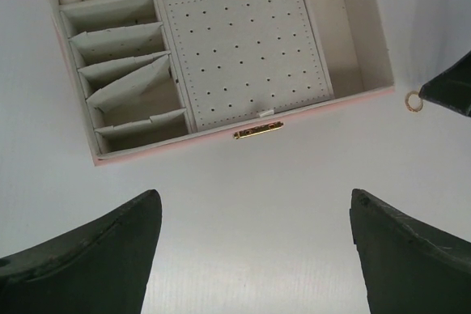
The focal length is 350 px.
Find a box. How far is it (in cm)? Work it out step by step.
Position in the image: (205, 58)
Opposite edges: (66, 63), (378, 6)
Apparent span = √((378 − 66)² + (63 − 6)²) = 317 px
Actual span ≈ 22.6 cm
Depth = focal length × actual span ÷ apparent span = 350 × 22.6 ÷ 317 = 25.0 cm
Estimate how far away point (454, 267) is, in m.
0.071
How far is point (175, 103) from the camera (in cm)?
26.4
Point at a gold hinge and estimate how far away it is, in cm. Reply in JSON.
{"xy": [272, 127], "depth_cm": 25.3}
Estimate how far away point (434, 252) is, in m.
0.082
